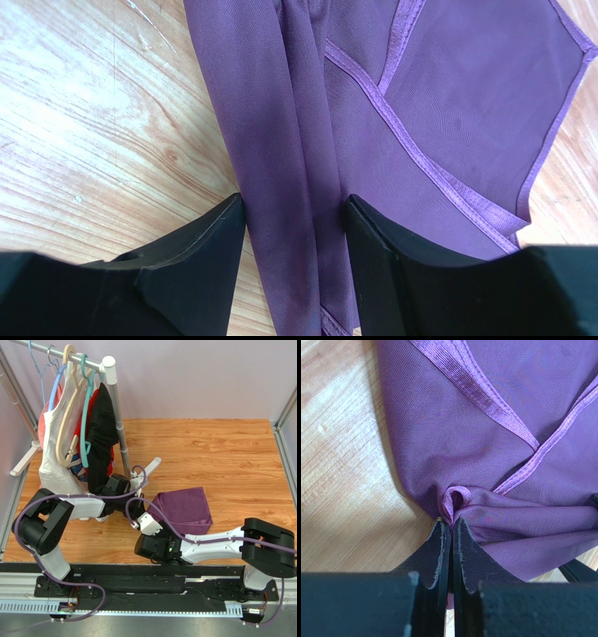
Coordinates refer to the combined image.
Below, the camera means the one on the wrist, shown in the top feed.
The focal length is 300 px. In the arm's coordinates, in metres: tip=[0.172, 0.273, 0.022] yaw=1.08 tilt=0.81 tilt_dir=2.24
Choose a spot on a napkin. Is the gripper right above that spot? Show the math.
Napkin: at (449, 105)
Spot straight below the gripper: (293, 201)
Gap right in the picture ≈ 0.113 m
Gap up in the picture ≈ 0.048 m
Picture right, in the arm's axes = (cos(yaw), sin(yaw)) = (cos(1.08), sin(1.08)) = (0.471, 0.882)
Picture up, in the arm's axes = (-sin(yaw), cos(yaw)) = (-0.882, 0.471)
Move = gap right × picture right + gap up × picture up = 0.113 × (0.471, 0.882) + 0.048 × (-0.882, 0.471) = (0.011, 0.122) m
Goal = tip + move = (0.172, 0.273) + (0.011, 0.122) = (0.183, 0.395) m
Length of the move = √(0.011² + 0.122²) = 0.122 m
Lined up (within 0.02 m)? 0.122 ≥ 0.02, so no
